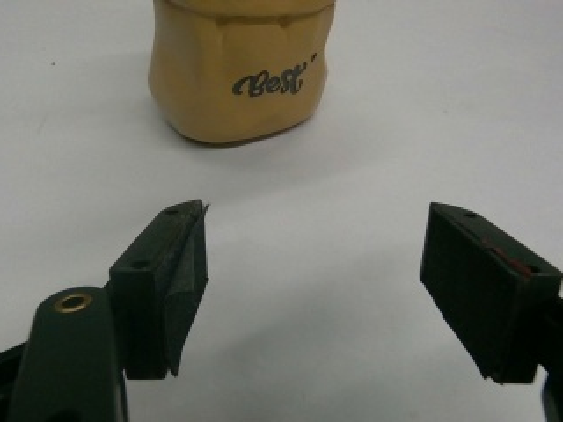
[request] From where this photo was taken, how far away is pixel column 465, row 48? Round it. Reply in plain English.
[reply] Close to 0.27 metres.
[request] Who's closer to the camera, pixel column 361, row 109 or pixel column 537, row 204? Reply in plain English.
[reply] Pixel column 537, row 204.
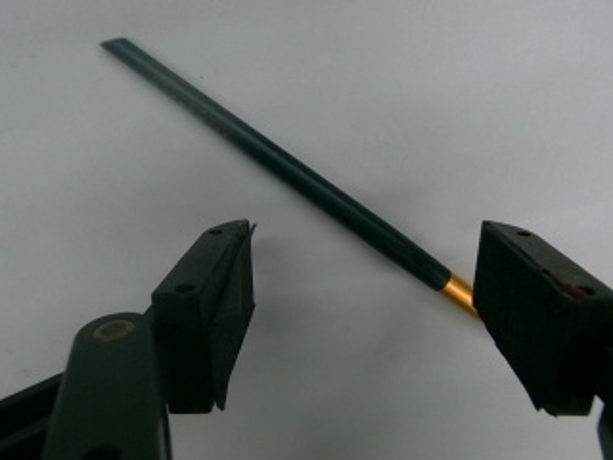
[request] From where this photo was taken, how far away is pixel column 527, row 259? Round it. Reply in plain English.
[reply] Close to 0.08 metres.
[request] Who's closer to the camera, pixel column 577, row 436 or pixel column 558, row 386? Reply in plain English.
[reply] Pixel column 558, row 386.
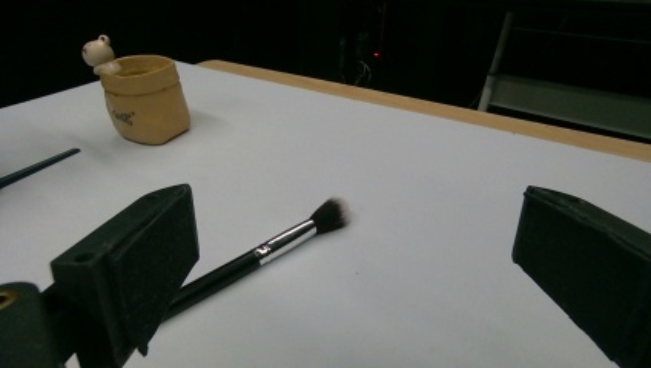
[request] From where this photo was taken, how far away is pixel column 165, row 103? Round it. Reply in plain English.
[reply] Close to 0.34 metres.
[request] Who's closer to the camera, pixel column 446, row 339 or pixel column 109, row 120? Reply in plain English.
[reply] Pixel column 446, row 339.
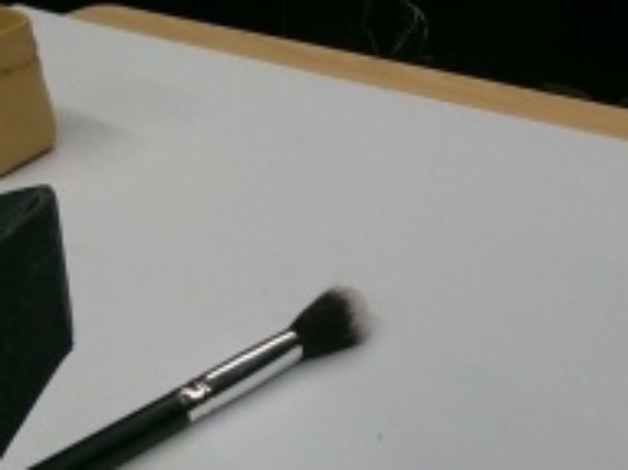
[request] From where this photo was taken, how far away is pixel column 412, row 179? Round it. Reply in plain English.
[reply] Close to 0.38 metres.
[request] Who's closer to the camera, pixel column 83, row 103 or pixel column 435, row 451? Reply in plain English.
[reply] Pixel column 435, row 451.
